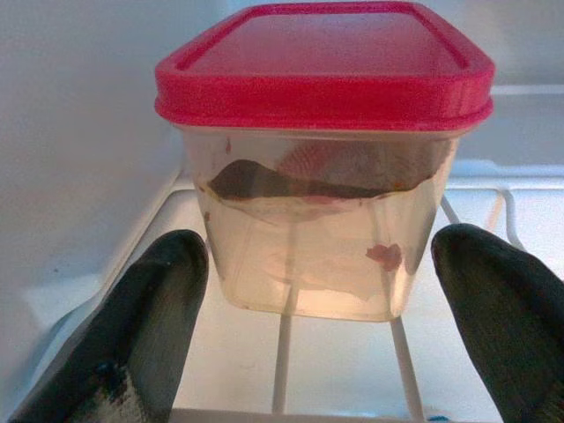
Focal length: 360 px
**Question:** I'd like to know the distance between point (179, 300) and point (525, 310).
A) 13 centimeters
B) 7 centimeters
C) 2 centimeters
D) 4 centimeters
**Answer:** B

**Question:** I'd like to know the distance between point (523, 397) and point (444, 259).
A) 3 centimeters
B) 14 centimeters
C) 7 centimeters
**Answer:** A

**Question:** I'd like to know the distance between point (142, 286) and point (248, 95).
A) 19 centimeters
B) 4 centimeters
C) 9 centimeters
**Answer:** B

